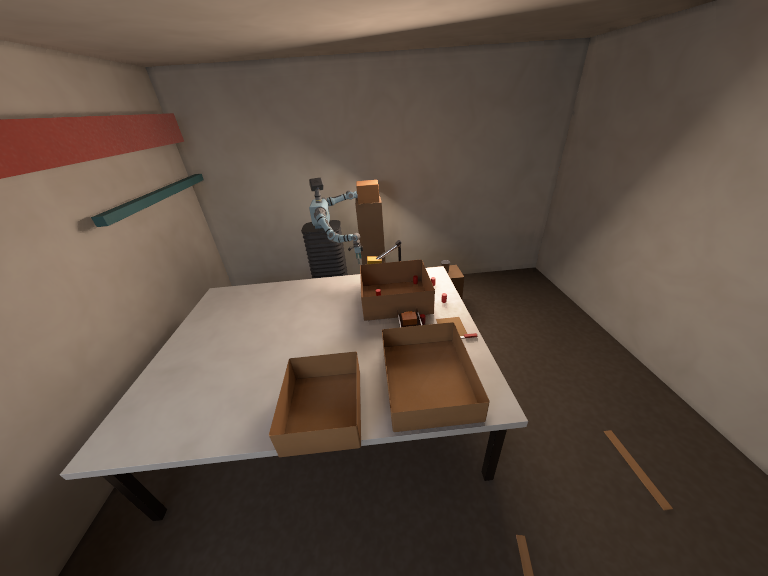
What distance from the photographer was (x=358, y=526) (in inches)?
69.47

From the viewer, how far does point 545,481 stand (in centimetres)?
190.7

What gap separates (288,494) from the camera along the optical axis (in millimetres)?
1936

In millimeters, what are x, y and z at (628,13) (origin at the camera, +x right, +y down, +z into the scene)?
(1723, -1935, 2060)

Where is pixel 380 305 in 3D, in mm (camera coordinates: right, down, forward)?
(-26, 131, 2190)

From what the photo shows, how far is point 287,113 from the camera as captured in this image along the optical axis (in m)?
3.025

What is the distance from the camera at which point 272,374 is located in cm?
185.4

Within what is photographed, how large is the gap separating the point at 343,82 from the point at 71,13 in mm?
2061

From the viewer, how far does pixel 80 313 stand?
1.923 m

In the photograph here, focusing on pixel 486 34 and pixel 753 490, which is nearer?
pixel 753 490

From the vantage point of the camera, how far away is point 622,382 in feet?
8.233

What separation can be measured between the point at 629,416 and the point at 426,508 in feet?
5.646

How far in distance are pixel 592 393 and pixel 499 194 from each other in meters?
2.400

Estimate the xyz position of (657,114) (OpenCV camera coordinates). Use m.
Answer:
(2.174, -1.379, 2.324)

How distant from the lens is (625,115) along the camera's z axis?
2601 millimetres

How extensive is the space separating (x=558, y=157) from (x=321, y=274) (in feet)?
10.196

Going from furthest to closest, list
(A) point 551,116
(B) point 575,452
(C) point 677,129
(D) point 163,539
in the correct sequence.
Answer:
(A) point 551,116 → (C) point 677,129 → (B) point 575,452 → (D) point 163,539

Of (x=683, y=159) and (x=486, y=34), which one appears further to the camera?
(x=486, y=34)

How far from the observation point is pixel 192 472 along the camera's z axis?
209.4cm

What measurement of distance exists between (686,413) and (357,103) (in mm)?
3948

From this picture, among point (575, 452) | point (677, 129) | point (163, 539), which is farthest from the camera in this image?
point (677, 129)

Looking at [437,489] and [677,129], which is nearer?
[437,489]

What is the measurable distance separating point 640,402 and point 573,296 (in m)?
1.439
